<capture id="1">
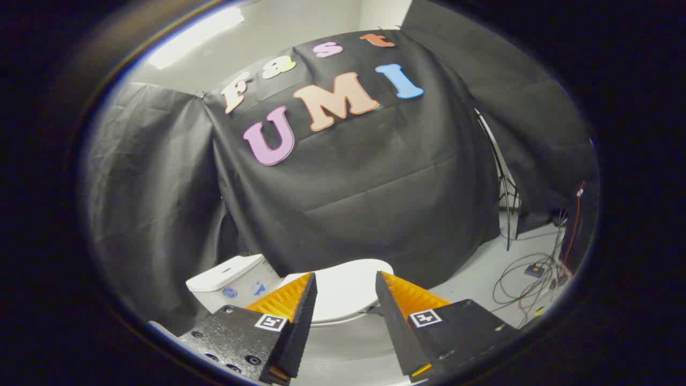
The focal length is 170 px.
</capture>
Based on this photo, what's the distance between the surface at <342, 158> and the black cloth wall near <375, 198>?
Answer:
272 millimetres
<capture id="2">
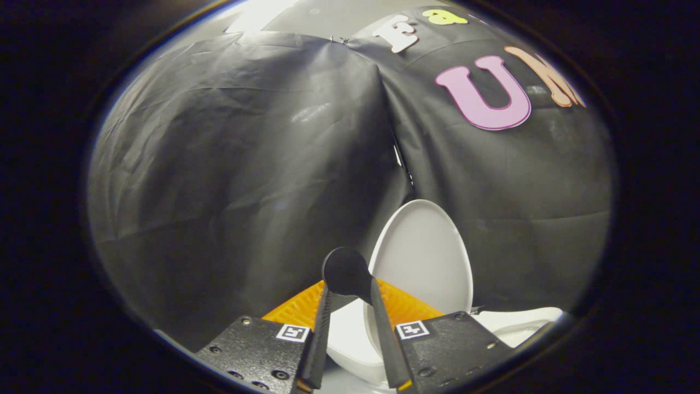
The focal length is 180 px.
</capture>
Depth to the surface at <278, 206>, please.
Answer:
401 millimetres
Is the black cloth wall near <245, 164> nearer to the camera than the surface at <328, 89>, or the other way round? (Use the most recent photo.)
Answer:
the black cloth wall near <245, 164>
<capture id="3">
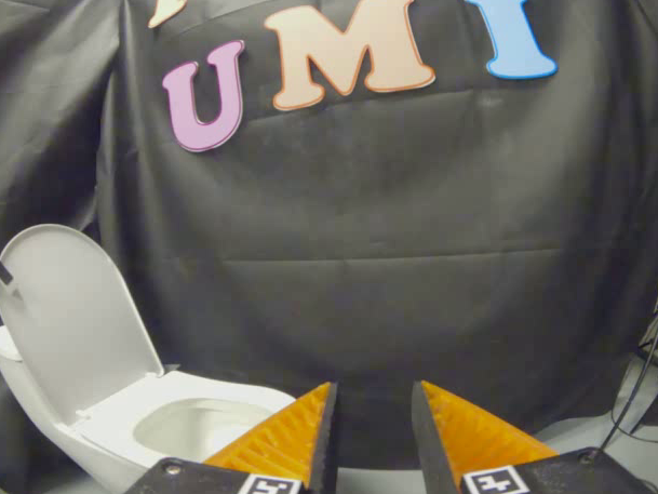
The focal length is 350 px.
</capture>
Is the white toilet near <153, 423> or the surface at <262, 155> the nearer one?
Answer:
the white toilet near <153, 423>
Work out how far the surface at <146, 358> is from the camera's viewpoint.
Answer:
783 millimetres
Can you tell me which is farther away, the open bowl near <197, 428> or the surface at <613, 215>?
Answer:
the open bowl near <197, 428>
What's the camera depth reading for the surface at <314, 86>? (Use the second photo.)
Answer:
545 millimetres
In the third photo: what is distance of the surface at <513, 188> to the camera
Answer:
640 millimetres
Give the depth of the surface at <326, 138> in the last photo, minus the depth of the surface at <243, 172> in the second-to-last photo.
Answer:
386 millimetres
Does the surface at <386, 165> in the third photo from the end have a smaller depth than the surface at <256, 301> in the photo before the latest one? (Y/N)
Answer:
N
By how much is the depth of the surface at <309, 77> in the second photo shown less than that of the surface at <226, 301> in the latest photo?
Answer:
369 millimetres
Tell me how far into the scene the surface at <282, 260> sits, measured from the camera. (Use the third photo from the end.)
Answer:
953 millimetres
